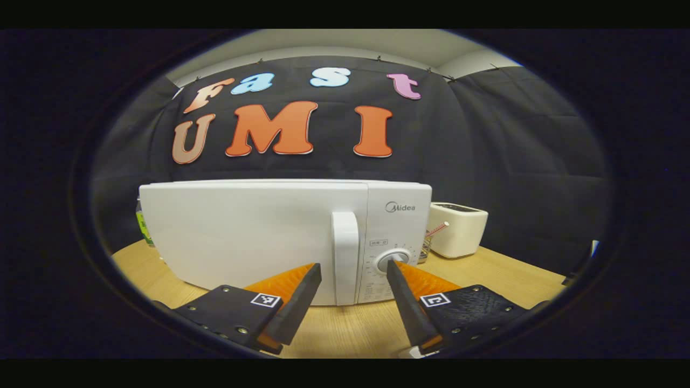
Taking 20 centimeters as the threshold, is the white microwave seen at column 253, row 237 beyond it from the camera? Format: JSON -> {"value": false}
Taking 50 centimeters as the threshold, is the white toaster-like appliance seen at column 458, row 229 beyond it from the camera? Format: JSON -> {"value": false}
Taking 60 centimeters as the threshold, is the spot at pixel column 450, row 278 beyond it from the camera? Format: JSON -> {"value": false}
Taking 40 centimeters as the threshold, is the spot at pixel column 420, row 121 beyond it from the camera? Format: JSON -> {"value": true}
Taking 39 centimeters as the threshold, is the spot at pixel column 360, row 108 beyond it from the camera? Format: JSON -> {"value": true}
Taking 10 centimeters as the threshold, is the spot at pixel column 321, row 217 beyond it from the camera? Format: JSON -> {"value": true}
